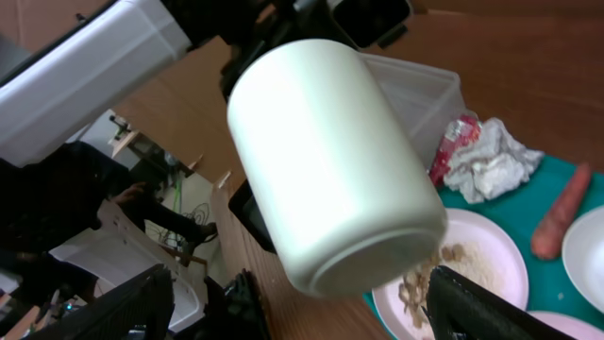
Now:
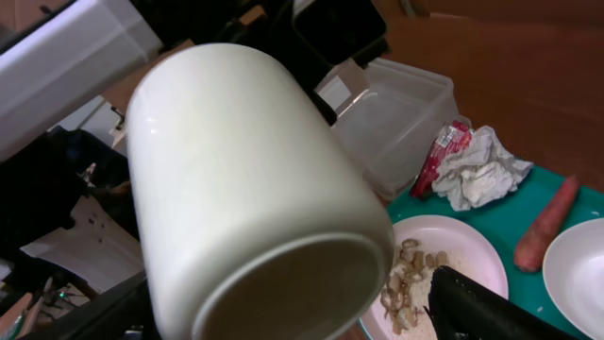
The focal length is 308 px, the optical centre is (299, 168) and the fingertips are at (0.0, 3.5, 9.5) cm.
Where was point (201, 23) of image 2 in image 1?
[225, 21]
